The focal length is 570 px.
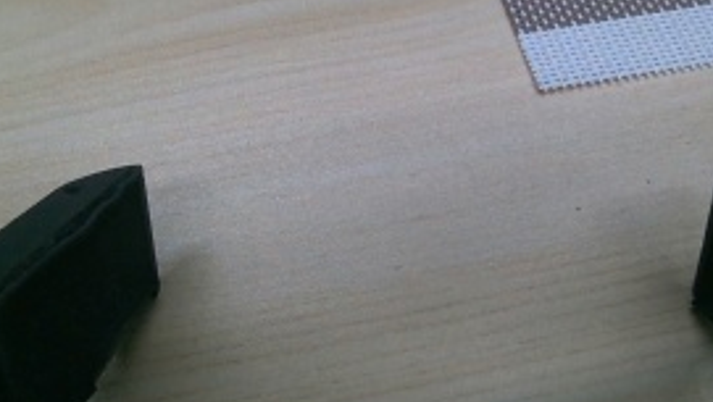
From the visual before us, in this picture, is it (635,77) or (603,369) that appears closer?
(603,369)

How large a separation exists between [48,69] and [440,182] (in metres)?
0.08

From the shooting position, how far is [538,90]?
112 mm

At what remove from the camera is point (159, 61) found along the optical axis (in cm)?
11.8

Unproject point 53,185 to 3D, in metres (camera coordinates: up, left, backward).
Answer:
(0.003, 0.056, -0.108)

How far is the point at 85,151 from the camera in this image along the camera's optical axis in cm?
11.0

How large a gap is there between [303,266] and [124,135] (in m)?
0.04

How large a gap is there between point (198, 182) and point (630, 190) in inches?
3.13

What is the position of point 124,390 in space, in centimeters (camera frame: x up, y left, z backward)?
(-3.0, 3.7, -9.4)

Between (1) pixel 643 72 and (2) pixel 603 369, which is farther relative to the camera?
(1) pixel 643 72

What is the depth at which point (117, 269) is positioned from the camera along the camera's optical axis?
77mm

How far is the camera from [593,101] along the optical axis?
4.35 inches

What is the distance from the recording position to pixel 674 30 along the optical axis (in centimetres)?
11.6

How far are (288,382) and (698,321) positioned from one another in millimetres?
68

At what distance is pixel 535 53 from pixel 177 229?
0.08m

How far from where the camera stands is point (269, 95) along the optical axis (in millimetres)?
114

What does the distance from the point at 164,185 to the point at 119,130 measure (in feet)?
0.05

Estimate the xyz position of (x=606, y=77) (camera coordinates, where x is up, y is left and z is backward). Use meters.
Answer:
(0.025, -0.050, -0.112)

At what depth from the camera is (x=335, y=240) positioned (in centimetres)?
10.2

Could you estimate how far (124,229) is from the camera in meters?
0.08
